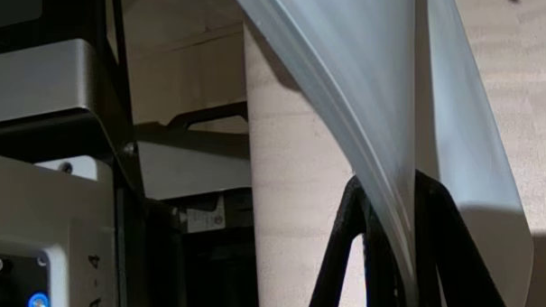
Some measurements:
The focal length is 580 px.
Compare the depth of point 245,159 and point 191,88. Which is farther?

point 191,88

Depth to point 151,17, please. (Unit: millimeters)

1357

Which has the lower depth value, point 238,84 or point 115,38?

point 115,38

